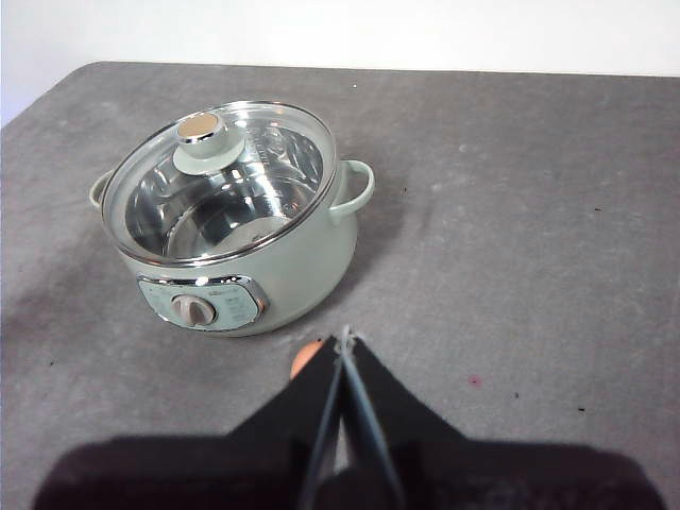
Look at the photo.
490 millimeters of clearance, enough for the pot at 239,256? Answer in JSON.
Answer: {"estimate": true}
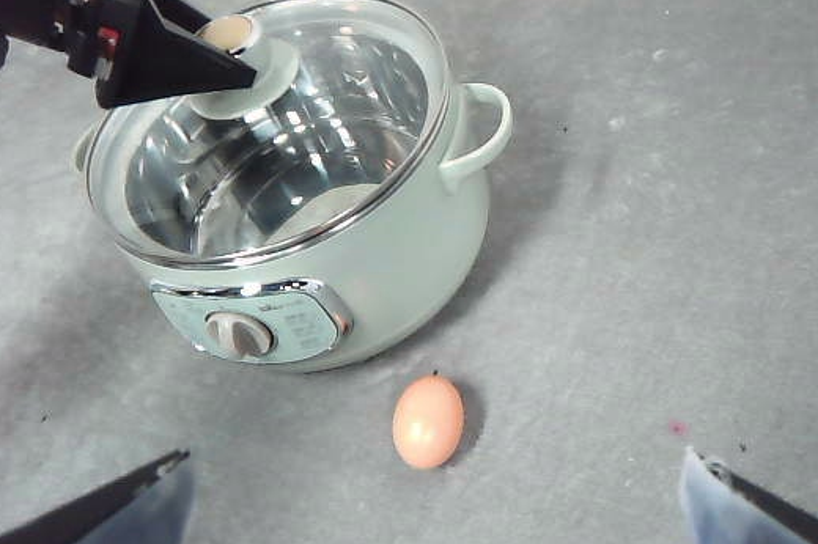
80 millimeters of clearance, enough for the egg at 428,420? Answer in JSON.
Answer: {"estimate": true}
